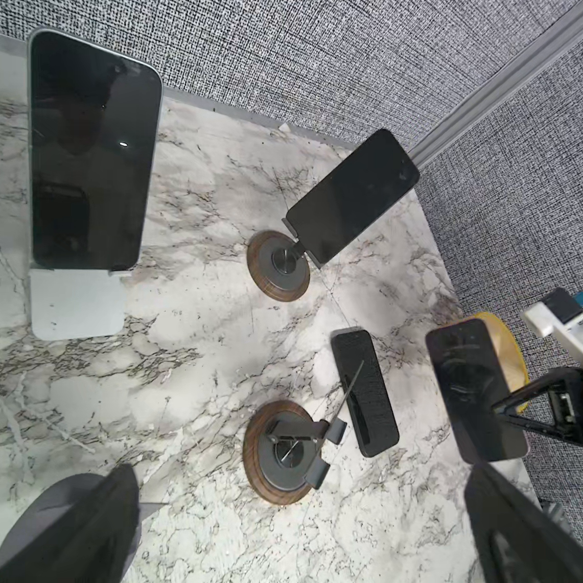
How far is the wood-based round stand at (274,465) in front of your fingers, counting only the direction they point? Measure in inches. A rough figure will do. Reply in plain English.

The gripper's remaining advance to be level with the wood-based round stand at (274,465) is 6in.

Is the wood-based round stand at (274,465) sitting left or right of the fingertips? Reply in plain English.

To reach the wood-based round stand at (274,465), the hand has to go left.

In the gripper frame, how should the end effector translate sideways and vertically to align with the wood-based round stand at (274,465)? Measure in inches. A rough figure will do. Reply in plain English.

To center the wood-based round stand at (274,465) on the tool axis, the gripper moves 1in to the left and 8in down.

